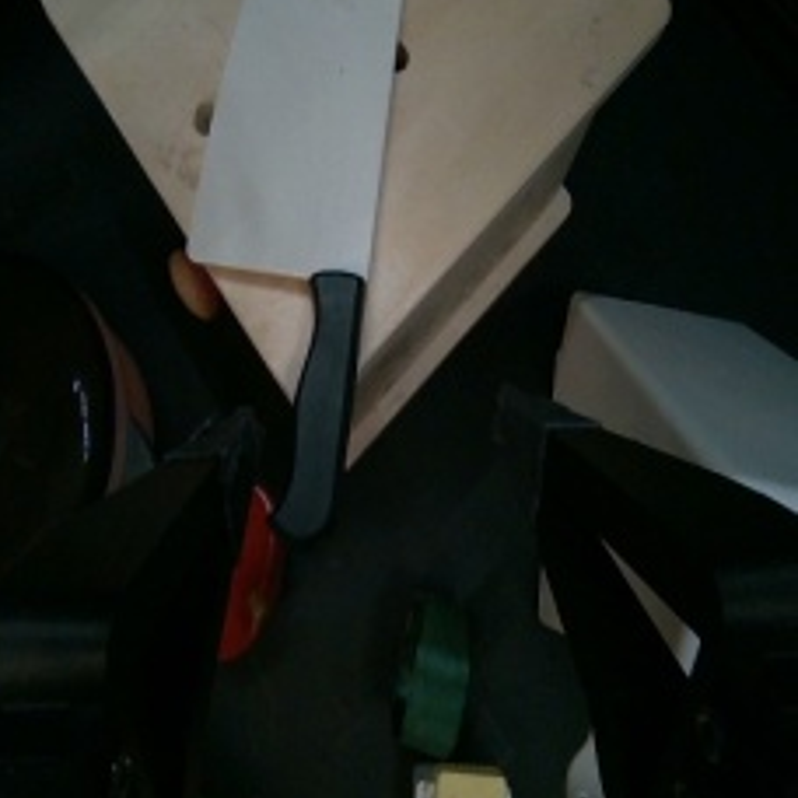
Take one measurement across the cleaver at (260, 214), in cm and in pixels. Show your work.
Physical span ≈ 5.0 cm
Edges: (196, 206), (373, 228)
Apparent span = √((373 − 196)² + (228 − 206)²) = 178 px
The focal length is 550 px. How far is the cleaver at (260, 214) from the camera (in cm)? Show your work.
Depth = focal length × physical span ÷ apparent span = 550 × 5.0 ÷ 178 = 15.4 cm
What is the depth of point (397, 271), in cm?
15.3
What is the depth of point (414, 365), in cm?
24.8
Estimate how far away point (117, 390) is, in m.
0.207
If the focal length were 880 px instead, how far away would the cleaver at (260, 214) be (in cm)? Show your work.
Depth = focal length × physical span ÷ apparent span = 880 × 5.0 ÷ 178 = 24.7 cm
